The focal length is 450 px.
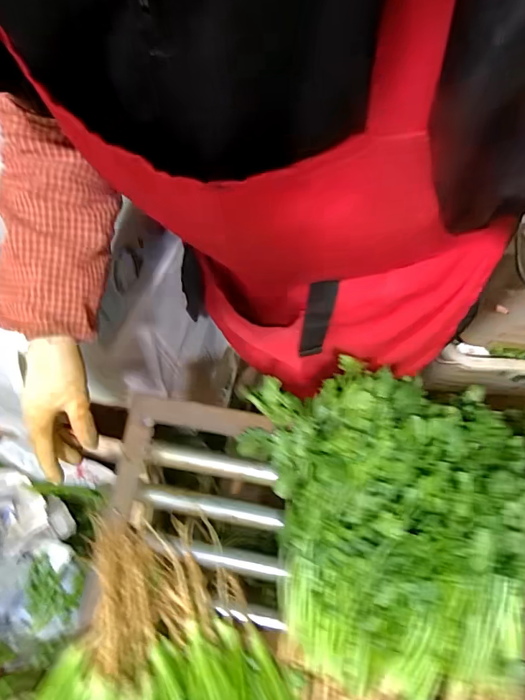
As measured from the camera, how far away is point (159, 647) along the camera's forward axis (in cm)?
38.8

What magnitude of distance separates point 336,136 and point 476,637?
0.424 metres

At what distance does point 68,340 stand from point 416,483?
0.341 metres

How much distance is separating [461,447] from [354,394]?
0.106 metres

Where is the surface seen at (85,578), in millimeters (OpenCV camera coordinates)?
(-380, 493, 913)

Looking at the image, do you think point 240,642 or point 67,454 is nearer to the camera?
point 240,642

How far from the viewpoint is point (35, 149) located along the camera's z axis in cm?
38.6

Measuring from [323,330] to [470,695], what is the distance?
14.60 inches

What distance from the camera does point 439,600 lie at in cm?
38.9

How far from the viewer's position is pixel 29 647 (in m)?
0.823

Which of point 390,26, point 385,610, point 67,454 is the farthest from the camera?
point 67,454

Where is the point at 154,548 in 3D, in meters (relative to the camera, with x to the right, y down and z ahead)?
(-0.109, 0.201, 0.431)

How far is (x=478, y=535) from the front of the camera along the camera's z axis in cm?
37.6

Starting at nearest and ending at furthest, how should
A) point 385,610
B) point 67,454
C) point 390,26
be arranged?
1. point 390,26
2. point 385,610
3. point 67,454

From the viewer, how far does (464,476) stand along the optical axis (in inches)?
14.69

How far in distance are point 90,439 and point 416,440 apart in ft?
1.008

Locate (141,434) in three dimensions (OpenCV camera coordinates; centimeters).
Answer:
(-13.3, 9.4, 48.0)

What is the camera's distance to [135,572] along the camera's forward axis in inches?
15.99

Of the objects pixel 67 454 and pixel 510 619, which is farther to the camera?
pixel 67 454

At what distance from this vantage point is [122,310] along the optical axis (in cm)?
62.7

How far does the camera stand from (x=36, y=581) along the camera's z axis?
34.81 inches

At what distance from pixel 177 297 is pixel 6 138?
1.365ft

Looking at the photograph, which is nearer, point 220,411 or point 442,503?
point 442,503
